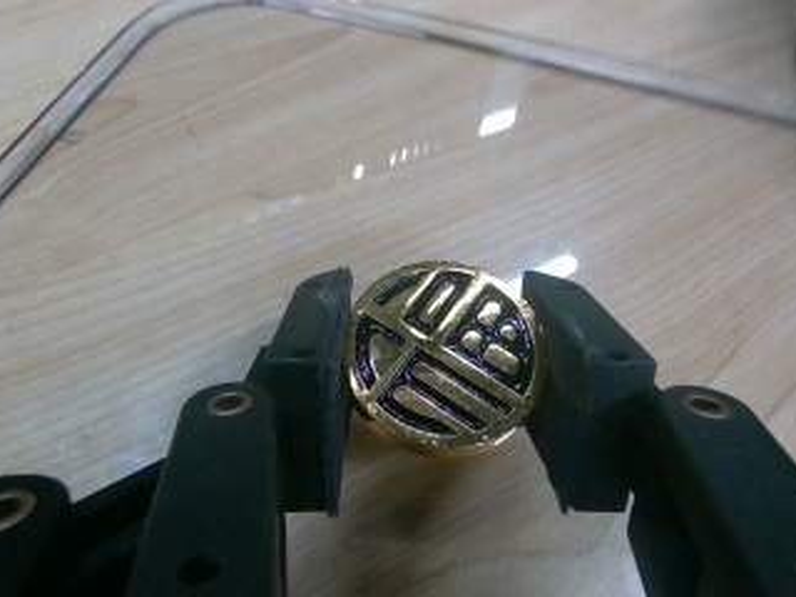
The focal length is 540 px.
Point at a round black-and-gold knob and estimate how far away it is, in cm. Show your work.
Location: (441, 349)
Edges: (347, 358), (541, 358)
Size in the image = 541 - 347 = 194 px
True size ≈ 3.0 cm
Distance from the camera = focal length * true size / size in the image = 540 * 3.0 / 194 = 8.4 cm
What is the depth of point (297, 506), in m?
0.077
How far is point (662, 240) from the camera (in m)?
0.140
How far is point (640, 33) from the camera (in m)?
0.182
